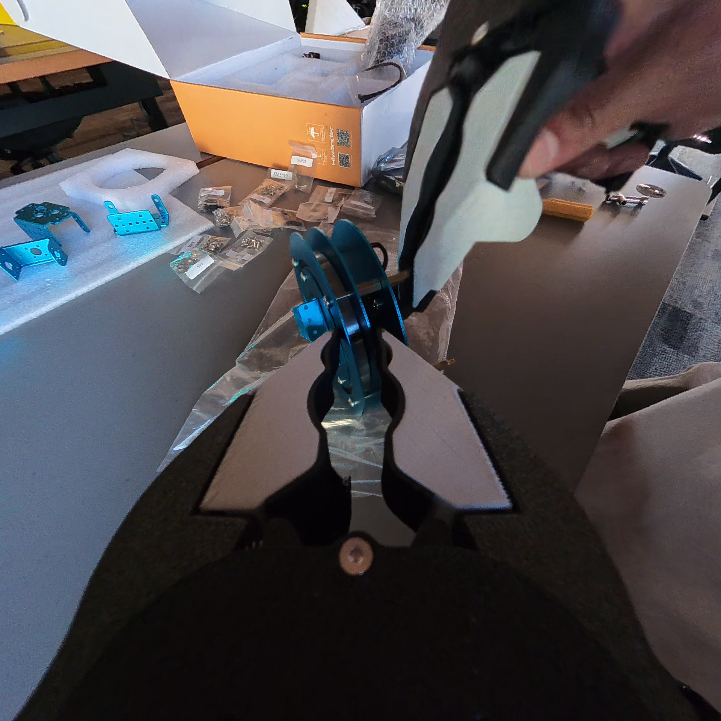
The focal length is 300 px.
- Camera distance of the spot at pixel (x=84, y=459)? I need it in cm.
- 20.8 cm
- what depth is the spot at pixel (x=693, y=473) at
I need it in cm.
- 16.9 cm
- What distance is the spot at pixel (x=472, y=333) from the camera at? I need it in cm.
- 27.2 cm
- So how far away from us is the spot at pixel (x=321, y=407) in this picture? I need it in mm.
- 101 mm
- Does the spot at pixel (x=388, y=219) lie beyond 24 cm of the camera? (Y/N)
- Y
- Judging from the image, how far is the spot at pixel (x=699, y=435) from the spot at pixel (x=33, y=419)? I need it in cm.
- 44.6 cm
